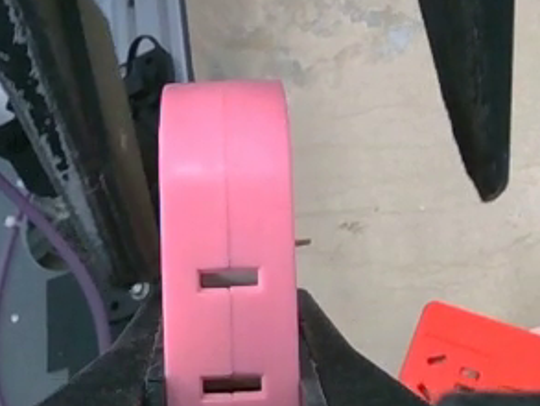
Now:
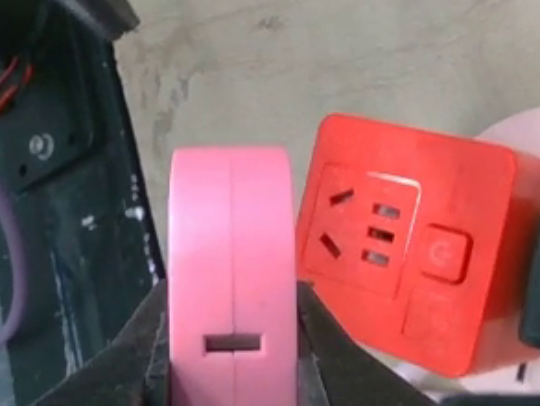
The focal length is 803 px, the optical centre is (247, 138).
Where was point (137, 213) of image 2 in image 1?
hidden
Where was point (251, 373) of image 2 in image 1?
moved
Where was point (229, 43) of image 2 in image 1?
[314, 235]
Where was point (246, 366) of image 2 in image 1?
moved
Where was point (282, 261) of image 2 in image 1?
moved
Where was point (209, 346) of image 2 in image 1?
moved
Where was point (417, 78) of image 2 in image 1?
[466, 287]
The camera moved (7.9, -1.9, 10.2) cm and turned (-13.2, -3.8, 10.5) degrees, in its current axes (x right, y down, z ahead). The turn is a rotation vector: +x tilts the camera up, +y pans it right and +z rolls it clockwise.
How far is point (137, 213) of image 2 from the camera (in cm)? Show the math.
Match in image 1: hidden, so can't triangulate
Depth by eye ≈ 38.7 cm
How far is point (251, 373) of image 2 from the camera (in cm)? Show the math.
Match in image 1: it moved, so can't triangulate
Depth by eye ≈ 9.8 cm
